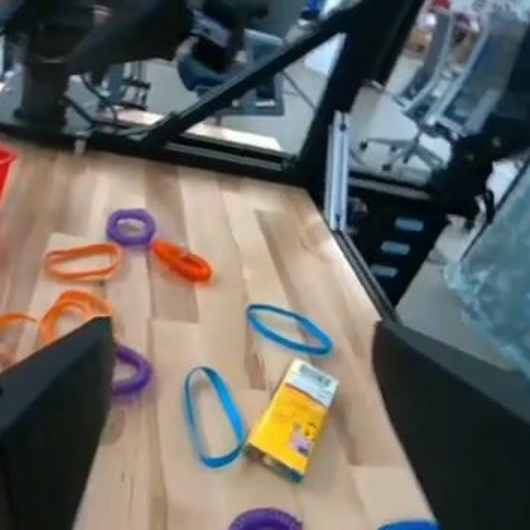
In this image, is the yellow crayon pack narrower than 0.7 inches?
no
Between the purple coil at <131, 240> and the yellow crayon pack at <283, 434>, how far is it? Tell me briefly.
About 9.2 inches.
Can you tell how far the yellow crayon pack is from the camera? Tell me briefly.
It's 11.9 inches away.
